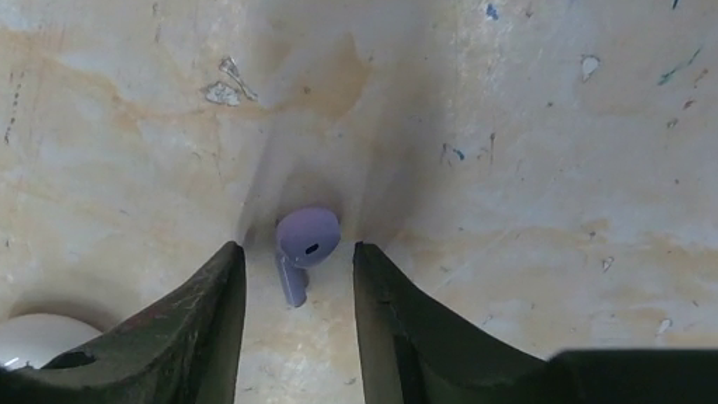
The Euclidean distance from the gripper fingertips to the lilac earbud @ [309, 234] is 0.7cm.
